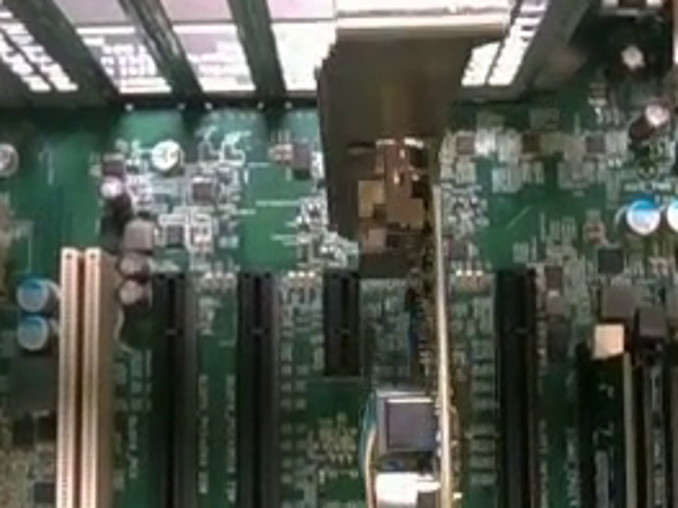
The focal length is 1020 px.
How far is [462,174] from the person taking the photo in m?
0.252

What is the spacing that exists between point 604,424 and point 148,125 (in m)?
0.133

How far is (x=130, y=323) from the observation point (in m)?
0.246

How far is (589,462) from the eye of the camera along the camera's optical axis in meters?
0.239

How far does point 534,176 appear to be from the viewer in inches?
9.89

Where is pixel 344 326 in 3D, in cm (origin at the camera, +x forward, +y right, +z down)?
(24.2, 0.1, 1.7)

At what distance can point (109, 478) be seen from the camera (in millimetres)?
238

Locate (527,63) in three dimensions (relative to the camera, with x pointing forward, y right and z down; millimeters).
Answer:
(231, 42, -42)

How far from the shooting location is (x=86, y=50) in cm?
22.0

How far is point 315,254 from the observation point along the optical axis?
249 millimetres

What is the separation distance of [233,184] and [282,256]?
0.022 m

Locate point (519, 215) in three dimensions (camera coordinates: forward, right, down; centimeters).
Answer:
(25.0, 4.4, -0.9)

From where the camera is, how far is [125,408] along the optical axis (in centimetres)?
24.3

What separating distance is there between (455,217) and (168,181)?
7.1 cm

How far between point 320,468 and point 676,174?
11.2cm

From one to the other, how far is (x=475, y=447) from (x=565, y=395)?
2.5 centimetres

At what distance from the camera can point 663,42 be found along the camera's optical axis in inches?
9.81
